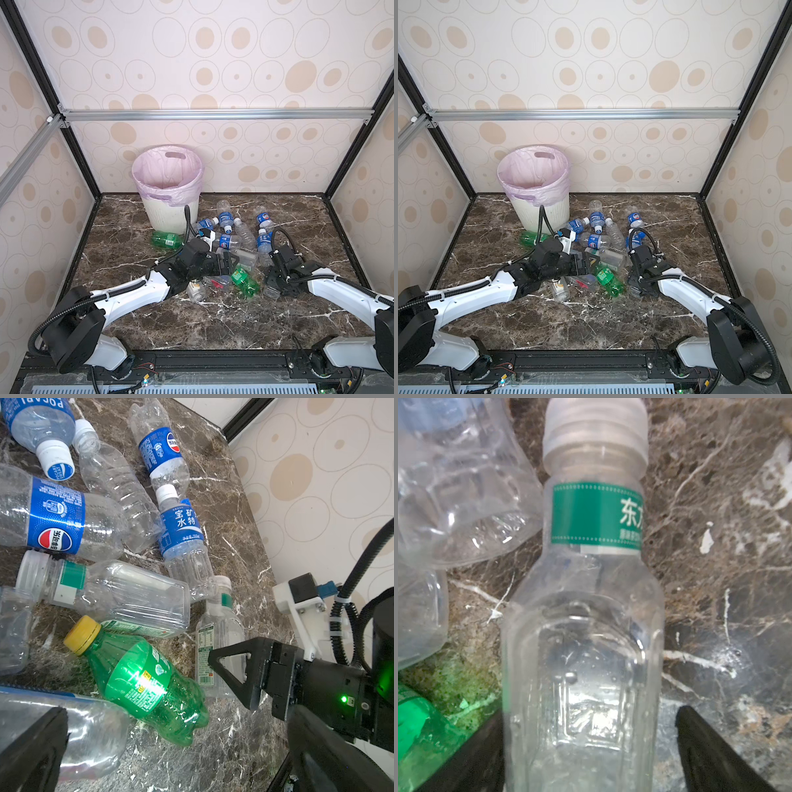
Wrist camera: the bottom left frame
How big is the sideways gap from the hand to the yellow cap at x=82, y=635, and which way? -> Roughly 76mm left.
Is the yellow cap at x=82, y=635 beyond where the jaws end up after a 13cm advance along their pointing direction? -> No
